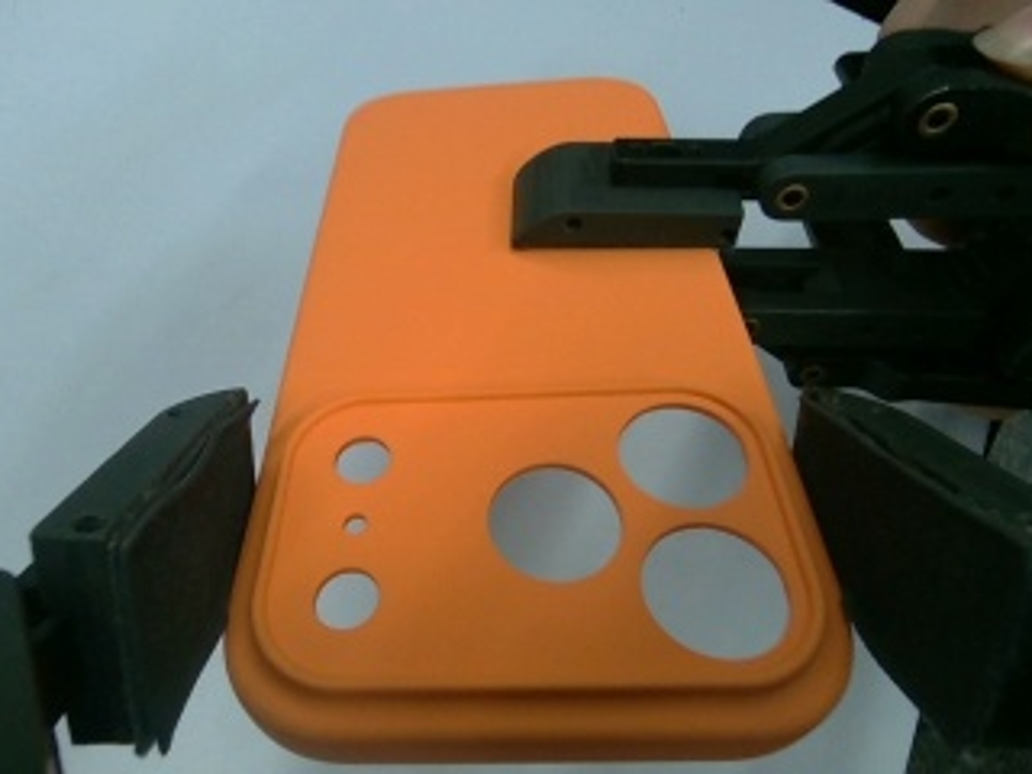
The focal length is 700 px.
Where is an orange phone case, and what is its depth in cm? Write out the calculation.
Location: (485, 356)
Endpoints: (275, 420), (778, 420)
Size in the image = 778 − 275 = 503 px
True size ≈ 6.4 cm
Distance from the camera = focal length × true size ÷ size in the image = 700 × 6.4 ÷ 503 = 8.9 cm
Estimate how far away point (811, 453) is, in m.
0.083
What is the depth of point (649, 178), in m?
0.110
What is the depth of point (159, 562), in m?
0.064
